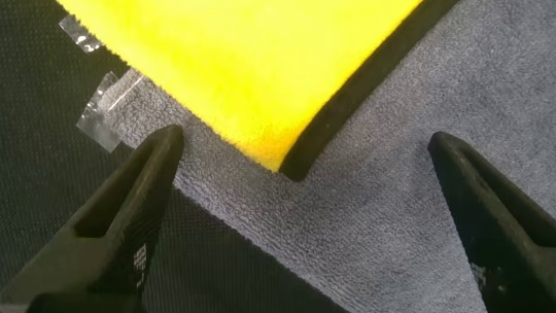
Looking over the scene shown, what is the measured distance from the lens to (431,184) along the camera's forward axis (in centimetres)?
14.5

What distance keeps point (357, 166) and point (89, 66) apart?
11.3cm

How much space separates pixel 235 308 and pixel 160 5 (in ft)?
0.446

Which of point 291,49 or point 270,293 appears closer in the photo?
point 291,49

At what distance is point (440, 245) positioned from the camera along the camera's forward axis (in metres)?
0.155

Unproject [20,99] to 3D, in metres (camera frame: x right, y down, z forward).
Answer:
(-0.100, -0.022, 0.127)

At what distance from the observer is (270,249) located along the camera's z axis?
0.489 ft

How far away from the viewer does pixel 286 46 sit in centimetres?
11.8

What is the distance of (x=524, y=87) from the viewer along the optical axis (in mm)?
133

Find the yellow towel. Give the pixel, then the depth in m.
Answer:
[249,36], 0.116 m

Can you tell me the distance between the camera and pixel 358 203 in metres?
0.145

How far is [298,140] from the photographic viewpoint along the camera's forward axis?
0.128 m

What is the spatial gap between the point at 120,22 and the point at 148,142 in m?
0.041

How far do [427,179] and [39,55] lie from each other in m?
0.162

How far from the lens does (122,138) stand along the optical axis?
13.2 cm

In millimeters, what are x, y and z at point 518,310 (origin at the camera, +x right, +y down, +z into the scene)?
(56, 36, 78)

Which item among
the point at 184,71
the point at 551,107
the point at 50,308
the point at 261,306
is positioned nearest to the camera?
the point at 50,308

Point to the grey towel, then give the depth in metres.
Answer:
(465, 78), 0.131 metres

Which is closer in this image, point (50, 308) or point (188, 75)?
point (50, 308)
